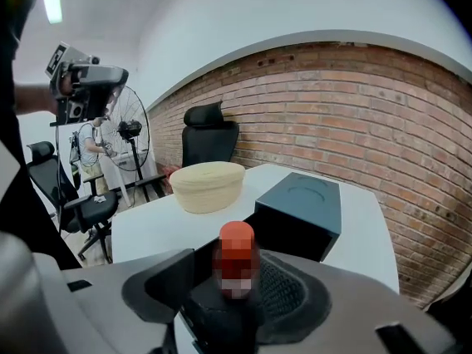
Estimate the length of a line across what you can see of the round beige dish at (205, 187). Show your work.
Physical size ~ 18.0 cm
Edges: (175, 195), (242, 178)
Size in the image = sqrt((242 - 175)**2 + (195 - 178)**2) = 69 px
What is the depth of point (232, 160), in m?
0.985
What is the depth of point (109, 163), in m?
1.922
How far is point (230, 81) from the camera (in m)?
0.738
